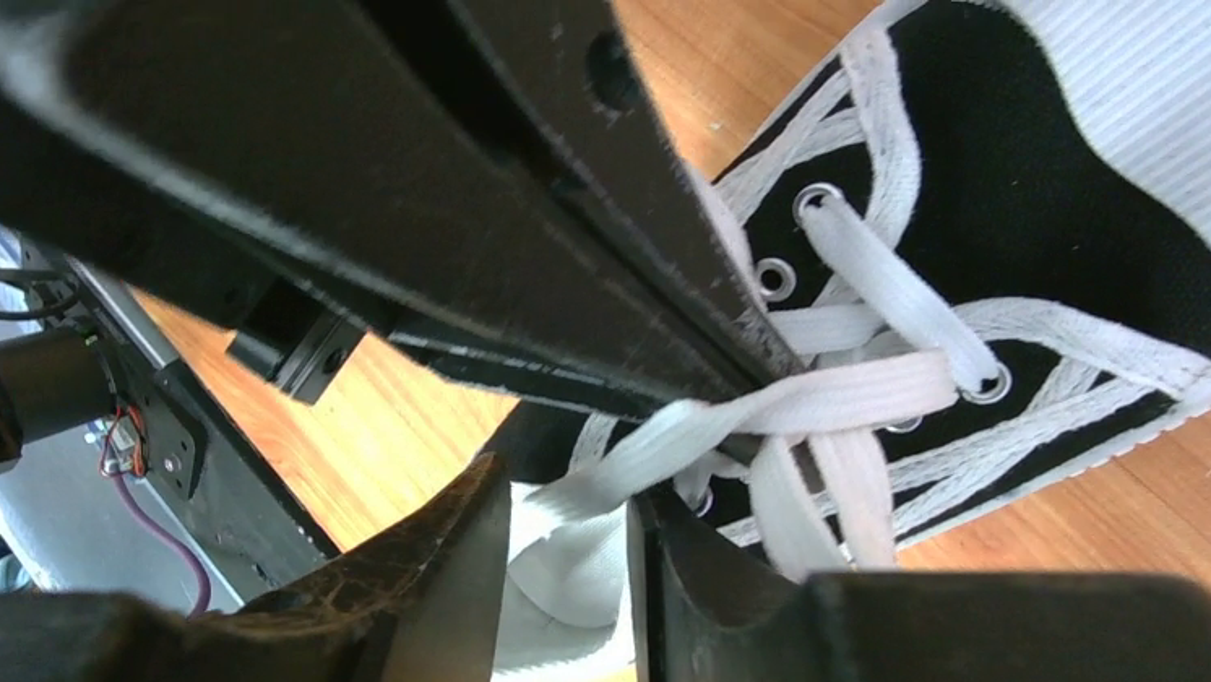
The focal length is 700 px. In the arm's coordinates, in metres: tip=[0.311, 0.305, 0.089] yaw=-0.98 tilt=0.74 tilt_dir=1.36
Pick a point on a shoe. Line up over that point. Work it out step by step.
Shoe: at (999, 220)
Spot straight below the gripper: (565, 470)
Offset right in the picture ≈ 0.070 m
Offset up in the picture ≈ 0.054 m
Picture right, in the arm's axes = (cos(yaw), sin(yaw)) = (cos(-0.98), sin(-0.98)) = (0.557, -0.830)
Picture up, in the arm's axes = (-sin(yaw), cos(yaw)) = (0.830, 0.557)
Move = offset right × picture right + offset up × picture up = 0.070 × (0.557, -0.830) + 0.054 × (0.830, 0.557) = (0.084, -0.028) m
New position = tip + move = (0.311, 0.305) + (0.084, -0.028) = (0.395, 0.277) m
Distance to move = √(0.084² + (-0.028)²) = 0.089 m
Lined up already (within 0.02 m)? 0.089 ≥ 0.02, so no
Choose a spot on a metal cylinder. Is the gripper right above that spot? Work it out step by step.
Metal cylinder: at (43, 374)
Spot straight below the gripper: (565, 470)
Offset right in the picture ≈ -0.402 m
Offset up in the picture ≈ -0.065 m, after correcting for the viewing angle (in raw pixels, the point is above the landing spot)
Picture right, in the arm's axes = (cos(yaw), sin(yaw)) = (cos(-0.98), sin(-0.98)) = (0.557, -0.830)
Picture up, in the arm's axes = (-sin(yaw), cos(yaw)) = (0.830, 0.557)
Move = offset right × picture right + offset up × picture up = -0.402 × (0.557, -0.830) + (-0.065) × (0.830, 0.557) = (-0.278, 0.297) m
New position = tip + move = (0.311, 0.305) + (-0.278, 0.297) = (0.033, 0.602) m
Distance to move = √((-0.278)² + 0.297²) = 0.407 m
Lined up (within 0.02 m)? 0.407 ≥ 0.02, so no
